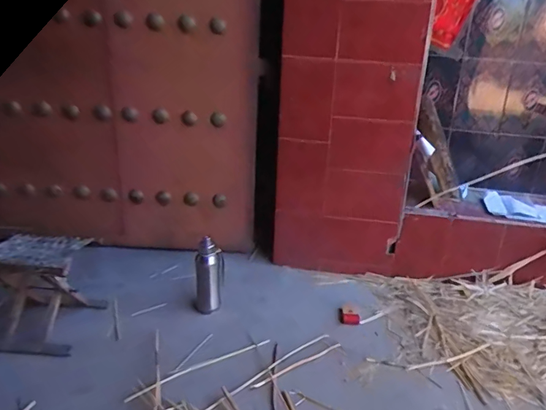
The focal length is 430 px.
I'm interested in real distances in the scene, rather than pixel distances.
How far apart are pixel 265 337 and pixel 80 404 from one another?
1.825ft

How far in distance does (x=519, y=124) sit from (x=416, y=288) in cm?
89.2

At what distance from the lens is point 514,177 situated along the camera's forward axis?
1926 millimetres

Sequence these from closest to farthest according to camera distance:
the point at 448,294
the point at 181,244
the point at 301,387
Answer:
the point at 301,387 → the point at 448,294 → the point at 181,244

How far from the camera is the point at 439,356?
4.529 feet

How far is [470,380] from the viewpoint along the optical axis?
1.287m

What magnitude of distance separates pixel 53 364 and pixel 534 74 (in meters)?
2.120

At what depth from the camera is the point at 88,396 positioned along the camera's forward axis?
122.0cm

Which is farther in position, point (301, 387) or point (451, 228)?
point (451, 228)

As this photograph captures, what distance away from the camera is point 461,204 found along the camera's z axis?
1759 mm

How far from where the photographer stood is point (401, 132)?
5.318 ft

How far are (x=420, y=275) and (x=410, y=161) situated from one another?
1.572ft

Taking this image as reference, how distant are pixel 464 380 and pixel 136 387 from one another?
95.8 centimetres

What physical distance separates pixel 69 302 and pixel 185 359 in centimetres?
50.6

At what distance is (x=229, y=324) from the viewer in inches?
57.90

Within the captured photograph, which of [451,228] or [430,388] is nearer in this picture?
[430,388]

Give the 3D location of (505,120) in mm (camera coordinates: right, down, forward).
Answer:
(1044, -378, 1891)

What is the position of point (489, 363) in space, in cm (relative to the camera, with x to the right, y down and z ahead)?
(68.9, 50.3, 134.0)

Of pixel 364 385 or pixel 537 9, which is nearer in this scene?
pixel 364 385

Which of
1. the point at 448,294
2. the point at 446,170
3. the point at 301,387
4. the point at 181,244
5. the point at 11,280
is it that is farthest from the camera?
the point at 181,244

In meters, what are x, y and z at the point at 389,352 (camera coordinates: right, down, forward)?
(0.381, 0.481, 1.396)

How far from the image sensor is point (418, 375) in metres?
1.310

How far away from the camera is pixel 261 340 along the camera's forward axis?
1437 mm
